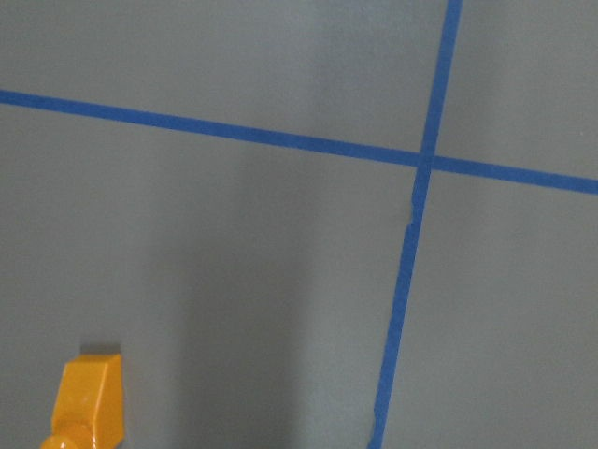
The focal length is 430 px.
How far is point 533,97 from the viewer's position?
302mm

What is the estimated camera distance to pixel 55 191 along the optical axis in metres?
0.323

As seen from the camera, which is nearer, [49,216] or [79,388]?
[79,388]

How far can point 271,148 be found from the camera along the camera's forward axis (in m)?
0.313

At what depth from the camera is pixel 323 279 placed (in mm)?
314

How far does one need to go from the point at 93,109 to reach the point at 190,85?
74 millimetres

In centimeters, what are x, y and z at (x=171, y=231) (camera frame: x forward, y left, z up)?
(31.9, 9.5, -0.6)

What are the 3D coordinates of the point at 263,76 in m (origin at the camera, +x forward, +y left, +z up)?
(0.312, 0.026, 0.106)

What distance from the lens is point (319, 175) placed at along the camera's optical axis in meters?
0.312

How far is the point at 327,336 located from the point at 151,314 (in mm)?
131

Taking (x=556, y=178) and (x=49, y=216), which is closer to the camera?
(x=556, y=178)

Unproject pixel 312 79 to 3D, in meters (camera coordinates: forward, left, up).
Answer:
(0.310, -0.009, 0.103)

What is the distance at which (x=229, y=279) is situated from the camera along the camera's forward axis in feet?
1.044

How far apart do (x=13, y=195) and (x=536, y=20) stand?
1.313ft

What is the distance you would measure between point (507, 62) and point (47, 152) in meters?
0.340

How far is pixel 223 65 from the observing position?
313 millimetres

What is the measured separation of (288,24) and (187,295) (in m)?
0.210

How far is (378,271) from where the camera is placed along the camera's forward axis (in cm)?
31.2

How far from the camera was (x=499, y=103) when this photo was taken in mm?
303

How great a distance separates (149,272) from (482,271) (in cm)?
24.2
